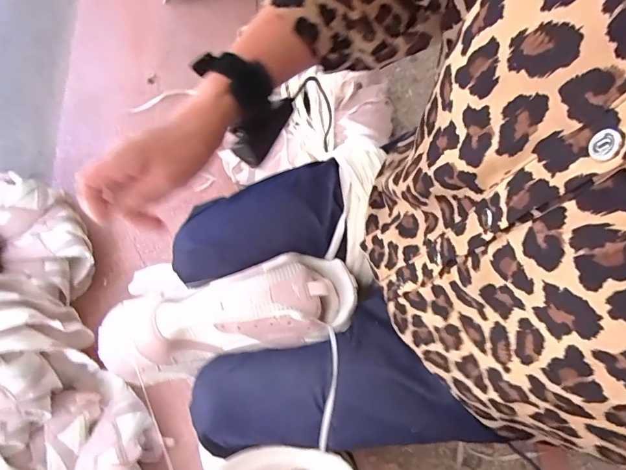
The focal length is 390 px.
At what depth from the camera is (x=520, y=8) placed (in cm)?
18.2

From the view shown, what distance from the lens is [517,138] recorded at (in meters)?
0.187

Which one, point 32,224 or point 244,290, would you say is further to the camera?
point 32,224

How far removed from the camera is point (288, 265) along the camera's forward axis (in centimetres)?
43.9

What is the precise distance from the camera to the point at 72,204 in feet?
2.728

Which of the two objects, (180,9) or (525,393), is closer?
(525,393)

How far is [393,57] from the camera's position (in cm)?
34.9

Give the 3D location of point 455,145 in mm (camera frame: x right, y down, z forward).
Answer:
(84, -53, 227)

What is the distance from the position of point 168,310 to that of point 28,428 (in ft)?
1.445

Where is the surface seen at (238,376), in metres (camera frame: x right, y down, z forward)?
(-0.075, 0.143, 0.387)

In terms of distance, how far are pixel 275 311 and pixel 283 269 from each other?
0.051 meters

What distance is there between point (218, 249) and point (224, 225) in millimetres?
29

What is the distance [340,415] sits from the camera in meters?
0.376

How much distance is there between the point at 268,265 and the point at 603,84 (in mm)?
338

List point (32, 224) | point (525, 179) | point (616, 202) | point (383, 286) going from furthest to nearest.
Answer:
point (32, 224) > point (383, 286) > point (525, 179) > point (616, 202)

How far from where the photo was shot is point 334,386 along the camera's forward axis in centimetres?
38.0

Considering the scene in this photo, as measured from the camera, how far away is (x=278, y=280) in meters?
0.427

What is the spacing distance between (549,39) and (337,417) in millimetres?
345

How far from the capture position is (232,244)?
1.452ft

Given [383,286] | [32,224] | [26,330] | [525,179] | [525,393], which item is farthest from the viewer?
[32,224]

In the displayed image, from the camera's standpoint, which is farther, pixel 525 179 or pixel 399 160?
pixel 399 160

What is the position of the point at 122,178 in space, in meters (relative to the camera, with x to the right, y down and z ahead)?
(-0.144, -0.042, 0.291)

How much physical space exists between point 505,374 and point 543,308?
2.99 inches
